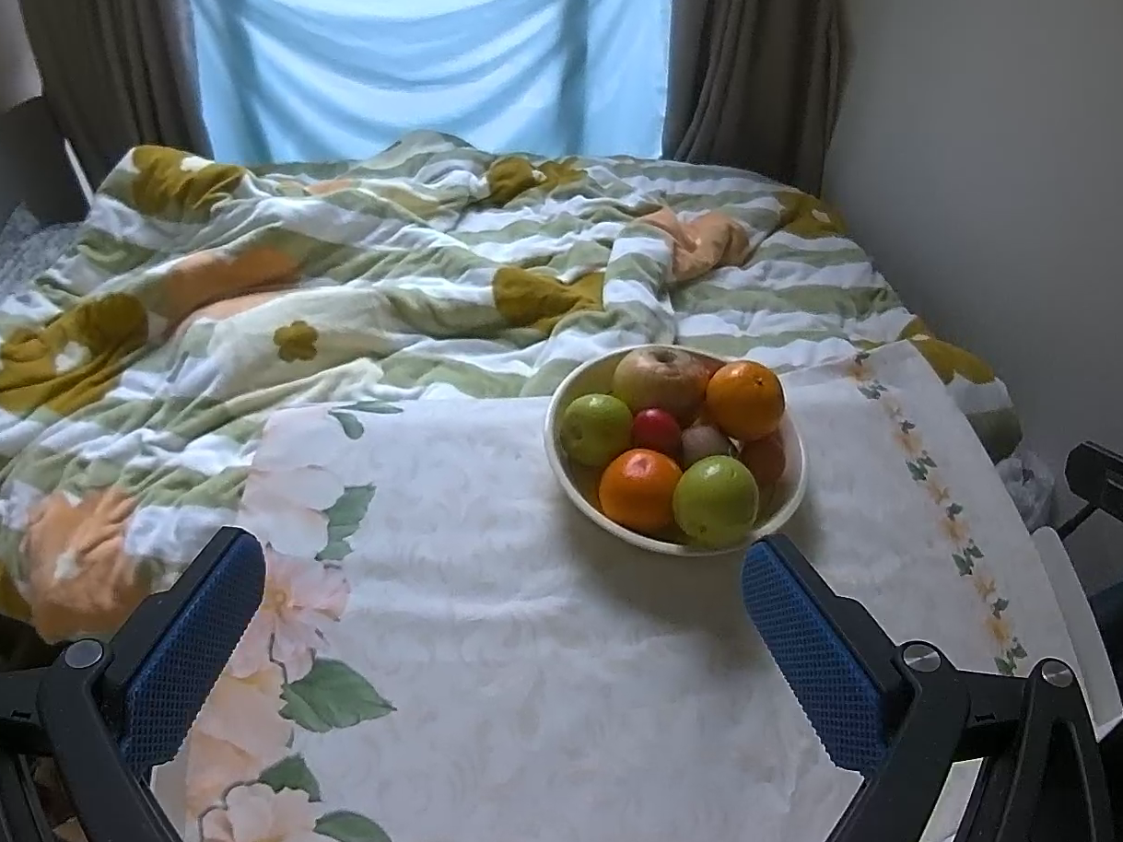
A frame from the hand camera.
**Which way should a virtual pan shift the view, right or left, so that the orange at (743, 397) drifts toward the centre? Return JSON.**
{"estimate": "right"}

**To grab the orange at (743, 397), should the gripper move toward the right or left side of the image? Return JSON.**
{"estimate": "right"}

